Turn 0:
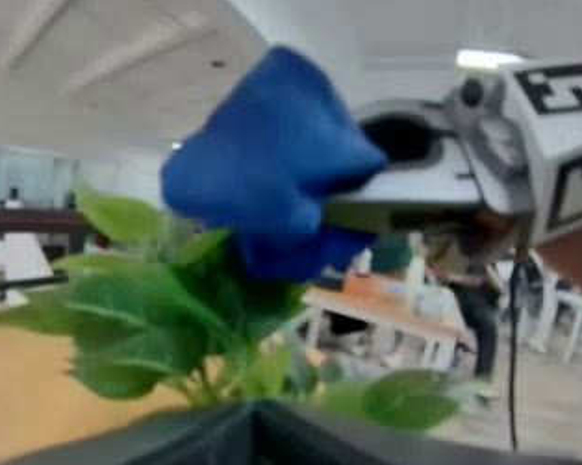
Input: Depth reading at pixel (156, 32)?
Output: about 308.7 cm
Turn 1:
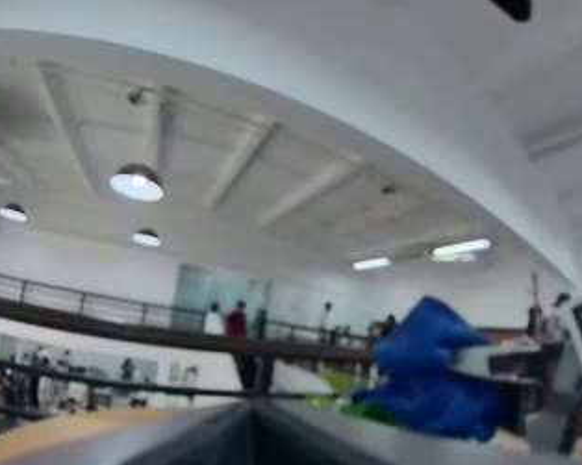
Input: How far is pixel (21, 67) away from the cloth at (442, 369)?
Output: about 426.2 cm
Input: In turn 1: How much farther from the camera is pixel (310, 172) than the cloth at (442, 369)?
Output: about 450.6 cm
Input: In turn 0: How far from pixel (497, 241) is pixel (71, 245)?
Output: about 104.2 cm
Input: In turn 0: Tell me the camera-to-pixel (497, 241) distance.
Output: about 15.6 cm
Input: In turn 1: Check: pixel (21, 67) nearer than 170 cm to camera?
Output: no
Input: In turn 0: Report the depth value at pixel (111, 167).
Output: about 573.3 cm
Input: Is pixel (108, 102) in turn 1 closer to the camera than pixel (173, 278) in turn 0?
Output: no
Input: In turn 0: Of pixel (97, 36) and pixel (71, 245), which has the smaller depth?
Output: pixel (71, 245)
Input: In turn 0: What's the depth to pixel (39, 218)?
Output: about 65.5 cm
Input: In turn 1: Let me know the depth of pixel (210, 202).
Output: about 585.8 cm
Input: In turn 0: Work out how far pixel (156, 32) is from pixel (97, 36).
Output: about 96.4 cm
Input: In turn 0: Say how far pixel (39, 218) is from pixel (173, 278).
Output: about 87.5 cm
